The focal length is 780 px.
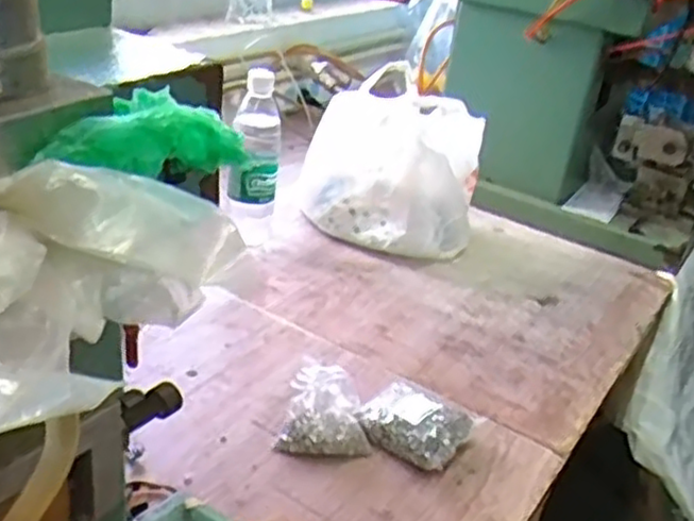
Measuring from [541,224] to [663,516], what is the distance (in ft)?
1.984

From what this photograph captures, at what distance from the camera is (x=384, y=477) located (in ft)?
2.245

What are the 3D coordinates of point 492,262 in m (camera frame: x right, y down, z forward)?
(0.200, 0.002, 1.066)

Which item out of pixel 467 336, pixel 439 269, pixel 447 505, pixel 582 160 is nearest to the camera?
pixel 447 505

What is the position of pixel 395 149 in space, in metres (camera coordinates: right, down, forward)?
(0.064, -0.146, 1.025)

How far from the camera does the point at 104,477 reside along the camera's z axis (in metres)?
0.257

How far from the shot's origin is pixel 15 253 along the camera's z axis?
0.154 metres

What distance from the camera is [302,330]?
34.12 inches

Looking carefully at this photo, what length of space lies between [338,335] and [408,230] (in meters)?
0.213

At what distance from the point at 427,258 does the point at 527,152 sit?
0.853 ft

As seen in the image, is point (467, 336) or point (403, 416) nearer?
point (403, 416)

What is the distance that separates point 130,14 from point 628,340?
87.2 cm

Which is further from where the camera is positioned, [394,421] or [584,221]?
[584,221]

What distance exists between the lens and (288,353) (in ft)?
2.738

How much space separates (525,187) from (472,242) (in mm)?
174

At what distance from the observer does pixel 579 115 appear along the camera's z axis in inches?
41.30

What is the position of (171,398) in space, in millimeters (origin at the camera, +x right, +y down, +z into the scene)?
(-63, 50, 281)

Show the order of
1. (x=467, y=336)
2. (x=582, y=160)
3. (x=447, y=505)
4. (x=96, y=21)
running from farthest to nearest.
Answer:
(x=582, y=160) → (x=467, y=336) → (x=447, y=505) → (x=96, y=21)

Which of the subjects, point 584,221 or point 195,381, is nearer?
point 195,381

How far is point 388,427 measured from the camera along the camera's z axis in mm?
713

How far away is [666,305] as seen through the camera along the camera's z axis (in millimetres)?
1087

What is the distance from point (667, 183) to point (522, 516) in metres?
0.651

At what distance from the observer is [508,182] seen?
4.044 ft
